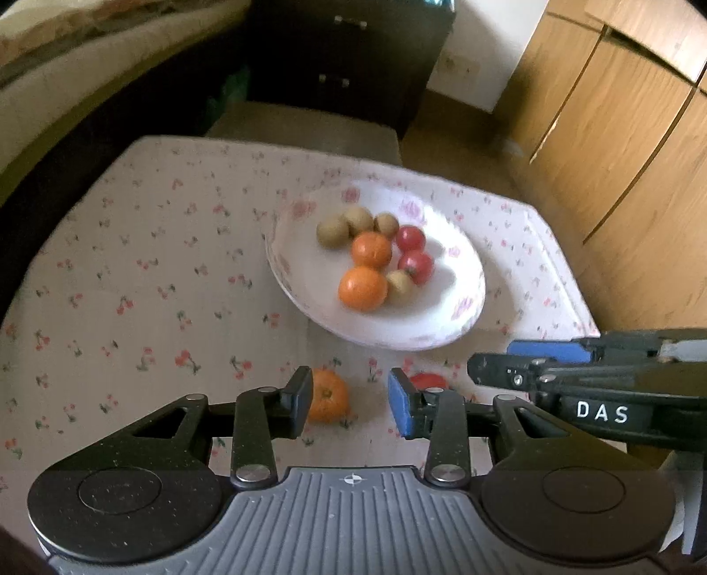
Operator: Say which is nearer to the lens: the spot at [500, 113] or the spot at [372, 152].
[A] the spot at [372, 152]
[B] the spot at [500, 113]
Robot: [A] the spot at [372, 152]
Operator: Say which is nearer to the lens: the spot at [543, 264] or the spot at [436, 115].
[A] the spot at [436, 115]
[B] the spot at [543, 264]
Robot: [B] the spot at [543, 264]
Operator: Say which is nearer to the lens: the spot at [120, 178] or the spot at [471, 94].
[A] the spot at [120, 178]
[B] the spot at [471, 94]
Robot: [A] the spot at [120, 178]
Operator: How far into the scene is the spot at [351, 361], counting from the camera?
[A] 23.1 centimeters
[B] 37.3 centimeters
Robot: [A] 23.1 centimeters
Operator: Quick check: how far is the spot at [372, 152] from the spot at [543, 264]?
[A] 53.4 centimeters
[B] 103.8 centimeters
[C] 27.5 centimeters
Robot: [C] 27.5 centimeters
